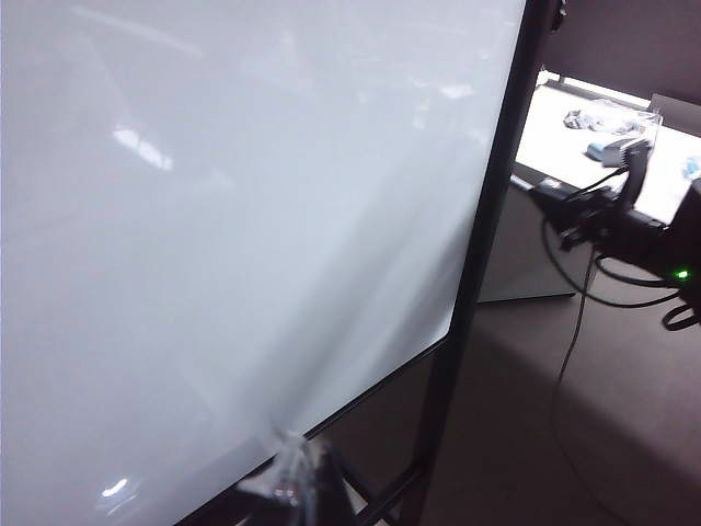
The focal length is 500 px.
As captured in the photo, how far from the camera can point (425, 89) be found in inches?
17.54

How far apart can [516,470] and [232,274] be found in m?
1.235

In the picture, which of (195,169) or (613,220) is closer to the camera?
(195,169)

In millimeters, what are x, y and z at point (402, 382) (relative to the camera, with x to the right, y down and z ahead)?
(137, 383, 1601)

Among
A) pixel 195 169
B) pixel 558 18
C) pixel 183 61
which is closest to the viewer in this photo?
pixel 183 61

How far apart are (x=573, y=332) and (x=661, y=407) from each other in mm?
372

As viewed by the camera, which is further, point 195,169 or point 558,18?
point 558,18

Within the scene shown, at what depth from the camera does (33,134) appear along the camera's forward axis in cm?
25.2

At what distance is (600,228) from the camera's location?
1.817 ft

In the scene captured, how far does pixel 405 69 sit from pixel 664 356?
1.748 meters

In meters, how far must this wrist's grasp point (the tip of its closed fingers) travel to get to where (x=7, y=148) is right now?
0.244

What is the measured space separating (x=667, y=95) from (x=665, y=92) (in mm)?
12

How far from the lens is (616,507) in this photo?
1280 mm

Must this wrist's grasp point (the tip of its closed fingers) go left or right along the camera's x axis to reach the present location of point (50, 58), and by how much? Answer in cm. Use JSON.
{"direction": "left", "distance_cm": 14.1}

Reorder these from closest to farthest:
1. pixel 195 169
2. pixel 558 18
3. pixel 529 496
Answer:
pixel 195 169
pixel 558 18
pixel 529 496

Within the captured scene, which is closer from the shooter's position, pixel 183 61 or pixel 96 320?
pixel 183 61

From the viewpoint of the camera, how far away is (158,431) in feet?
1.350

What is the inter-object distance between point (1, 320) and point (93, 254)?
0.060 metres

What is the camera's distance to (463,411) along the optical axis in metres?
1.519

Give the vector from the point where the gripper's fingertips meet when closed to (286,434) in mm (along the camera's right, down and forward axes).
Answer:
(-72, 150, 456)

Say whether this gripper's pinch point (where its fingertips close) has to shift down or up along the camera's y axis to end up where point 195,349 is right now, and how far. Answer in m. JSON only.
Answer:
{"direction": "down", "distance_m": 0.030}

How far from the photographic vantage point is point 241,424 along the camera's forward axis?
1.595ft

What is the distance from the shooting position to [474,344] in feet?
5.795

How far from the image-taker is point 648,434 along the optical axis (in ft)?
4.820

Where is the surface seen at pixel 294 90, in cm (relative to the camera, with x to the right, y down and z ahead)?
(-4.6, -12.2, 34.9)

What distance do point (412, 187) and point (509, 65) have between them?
0.166 metres

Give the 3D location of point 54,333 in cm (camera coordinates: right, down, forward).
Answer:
(-18.9, 4.3, 30.9)
